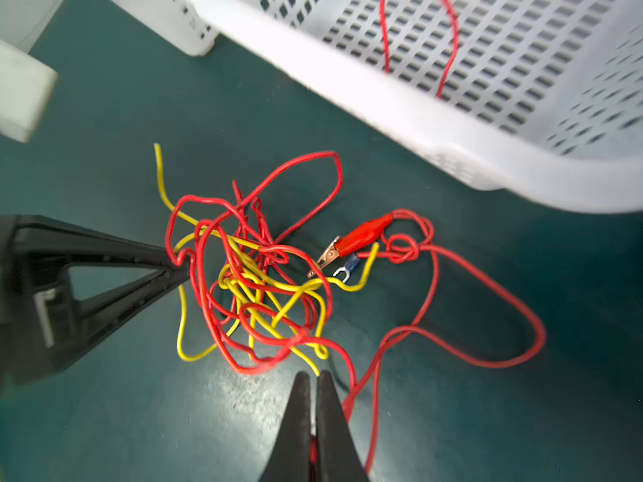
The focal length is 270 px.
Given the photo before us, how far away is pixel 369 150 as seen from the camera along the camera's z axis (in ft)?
0.69

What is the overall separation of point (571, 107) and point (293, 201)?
189 mm

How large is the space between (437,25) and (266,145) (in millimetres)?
159

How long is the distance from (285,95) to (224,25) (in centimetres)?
11.4

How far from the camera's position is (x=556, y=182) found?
83mm

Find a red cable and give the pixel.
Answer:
(377, 376)

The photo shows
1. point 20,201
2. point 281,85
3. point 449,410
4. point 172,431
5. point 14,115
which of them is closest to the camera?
point 14,115

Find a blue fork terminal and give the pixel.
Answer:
[347,268]

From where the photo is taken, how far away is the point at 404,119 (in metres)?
0.10

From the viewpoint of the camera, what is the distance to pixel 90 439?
22.4 cm

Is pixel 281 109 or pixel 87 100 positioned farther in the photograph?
pixel 87 100

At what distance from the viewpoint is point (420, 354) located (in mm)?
176

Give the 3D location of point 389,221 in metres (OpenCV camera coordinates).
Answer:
(0.048, -0.013, 0.192)

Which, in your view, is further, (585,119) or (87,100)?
(87,100)

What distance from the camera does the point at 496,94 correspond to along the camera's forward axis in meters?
0.19

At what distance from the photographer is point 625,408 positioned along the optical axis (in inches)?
5.84

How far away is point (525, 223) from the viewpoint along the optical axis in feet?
0.57

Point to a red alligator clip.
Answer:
[363,233]

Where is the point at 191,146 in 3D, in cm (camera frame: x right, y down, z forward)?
(-12.7, -8.7, 25.6)

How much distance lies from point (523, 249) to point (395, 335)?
0.304 feet
